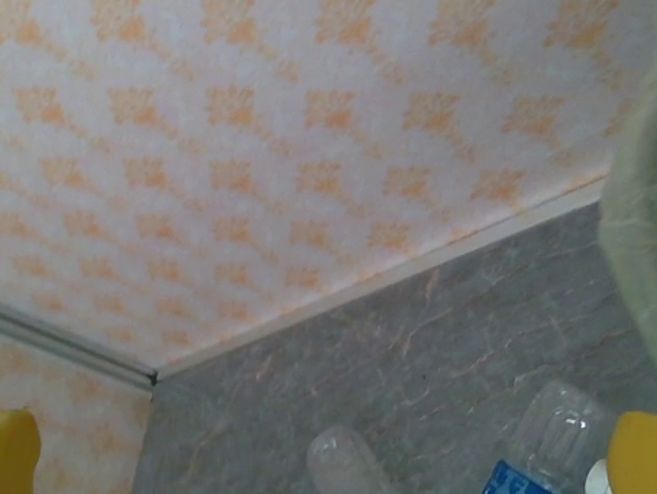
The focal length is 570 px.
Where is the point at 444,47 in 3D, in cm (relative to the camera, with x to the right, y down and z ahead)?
(9.8, -16.8, 47.0)

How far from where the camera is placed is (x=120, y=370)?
3.188 ft

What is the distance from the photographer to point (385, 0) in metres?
0.44

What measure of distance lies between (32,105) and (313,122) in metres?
0.28

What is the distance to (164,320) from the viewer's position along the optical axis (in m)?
0.88

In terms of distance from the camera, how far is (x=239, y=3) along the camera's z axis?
447 mm

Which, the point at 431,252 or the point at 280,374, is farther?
the point at 280,374

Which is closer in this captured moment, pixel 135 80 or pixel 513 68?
pixel 513 68

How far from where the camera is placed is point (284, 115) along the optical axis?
0.54 metres

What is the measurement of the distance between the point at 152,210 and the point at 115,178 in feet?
0.20

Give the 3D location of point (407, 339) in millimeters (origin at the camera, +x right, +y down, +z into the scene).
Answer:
(87, 101, 627)

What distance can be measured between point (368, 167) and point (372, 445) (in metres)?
0.29

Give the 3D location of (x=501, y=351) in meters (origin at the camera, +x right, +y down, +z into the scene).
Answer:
(0.164, 0.099, 0.541)

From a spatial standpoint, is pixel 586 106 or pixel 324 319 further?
pixel 324 319

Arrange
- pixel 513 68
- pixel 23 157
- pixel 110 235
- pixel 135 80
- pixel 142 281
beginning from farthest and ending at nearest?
pixel 142 281, pixel 110 235, pixel 23 157, pixel 135 80, pixel 513 68

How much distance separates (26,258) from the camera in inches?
29.83

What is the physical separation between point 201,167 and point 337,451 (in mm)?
319

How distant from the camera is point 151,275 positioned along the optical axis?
775 mm

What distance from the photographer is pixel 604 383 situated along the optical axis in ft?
1.52

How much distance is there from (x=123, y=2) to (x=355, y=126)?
23.0 centimetres

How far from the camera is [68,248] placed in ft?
2.41

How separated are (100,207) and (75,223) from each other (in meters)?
0.05

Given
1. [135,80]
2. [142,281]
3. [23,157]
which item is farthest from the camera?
[142,281]
